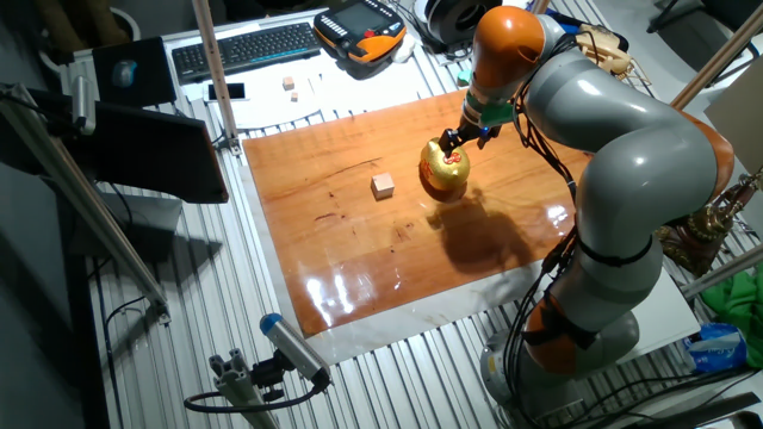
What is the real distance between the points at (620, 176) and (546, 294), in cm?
32.2
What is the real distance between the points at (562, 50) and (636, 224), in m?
0.405
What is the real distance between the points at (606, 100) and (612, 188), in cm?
17.5
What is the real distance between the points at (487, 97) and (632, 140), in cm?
40.2
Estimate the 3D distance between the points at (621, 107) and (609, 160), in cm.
13.1
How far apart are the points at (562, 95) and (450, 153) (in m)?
0.482
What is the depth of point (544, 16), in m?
1.017
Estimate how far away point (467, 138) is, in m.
1.252
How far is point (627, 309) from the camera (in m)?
0.871
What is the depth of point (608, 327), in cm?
90.1
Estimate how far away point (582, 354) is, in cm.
93.5
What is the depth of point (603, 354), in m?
0.954
